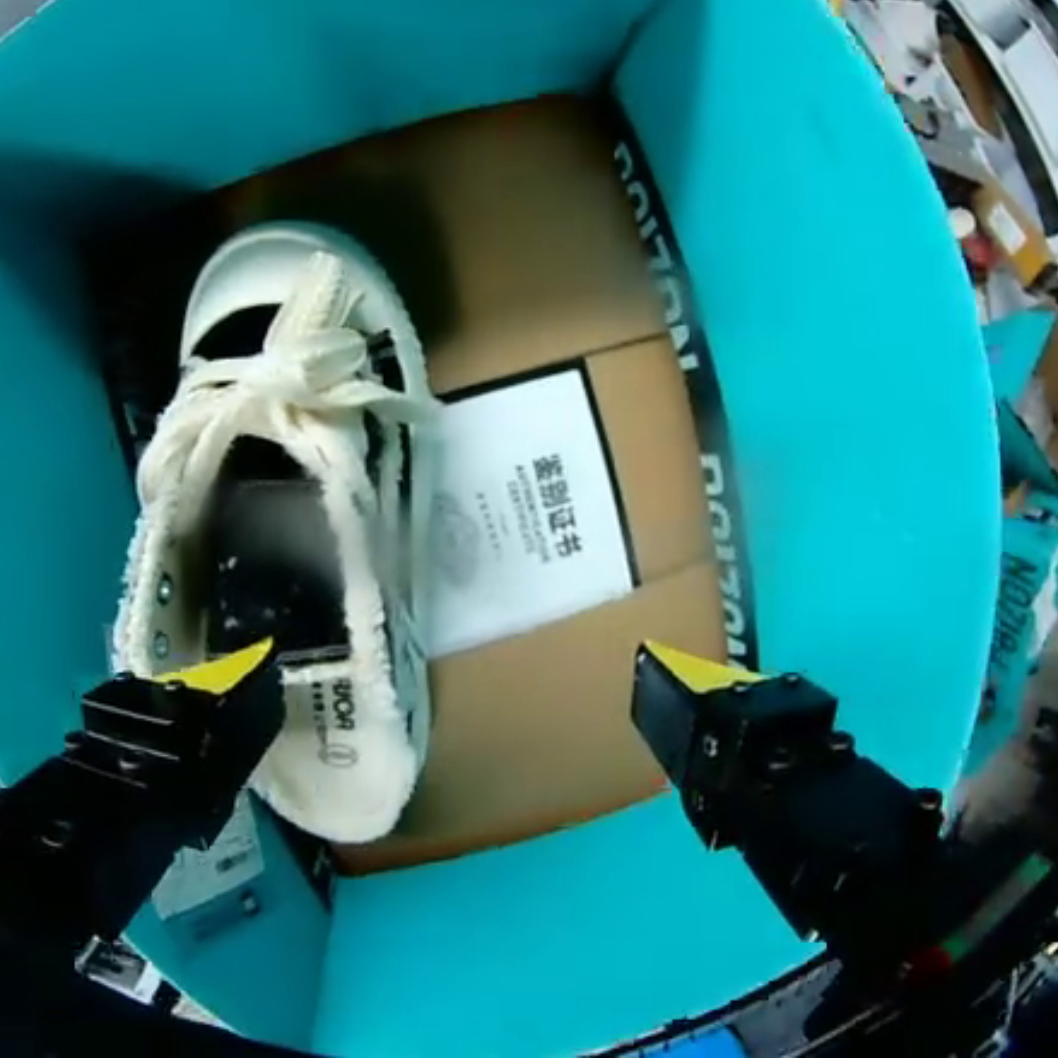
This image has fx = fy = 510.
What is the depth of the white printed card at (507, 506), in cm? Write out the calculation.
Real size ≈ 11.1 cm
Opposite edges: (479, 392), (538, 626)
Apparent size = √((538 - 479)² + (626 - 392)²) = 241 px
Depth = focal length × real size / apparent size = 510 × 11.1 / 241 = 23.5 cm
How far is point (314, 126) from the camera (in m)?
0.183
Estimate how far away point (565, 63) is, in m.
0.177
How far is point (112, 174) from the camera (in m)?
0.151
